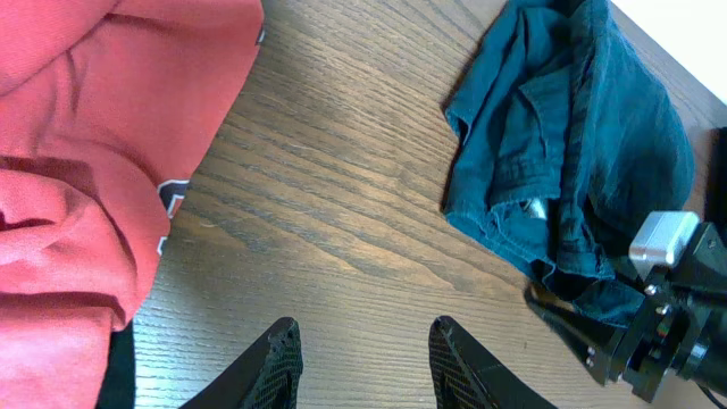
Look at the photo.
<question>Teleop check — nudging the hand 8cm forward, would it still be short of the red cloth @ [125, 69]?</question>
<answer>Yes.</answer>
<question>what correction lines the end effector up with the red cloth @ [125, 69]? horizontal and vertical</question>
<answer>Left by 11.0cm and up by 5.4cm.</answer>
